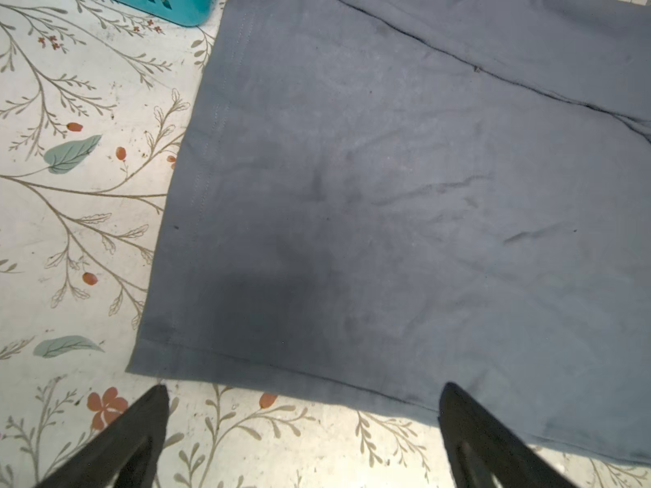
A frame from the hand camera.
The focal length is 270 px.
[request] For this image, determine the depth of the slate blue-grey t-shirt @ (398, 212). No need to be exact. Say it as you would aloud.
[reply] eight inches
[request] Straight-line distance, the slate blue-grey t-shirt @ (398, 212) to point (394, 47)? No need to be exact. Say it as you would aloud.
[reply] five inches
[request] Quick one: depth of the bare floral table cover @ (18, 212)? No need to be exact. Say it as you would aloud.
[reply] five inches
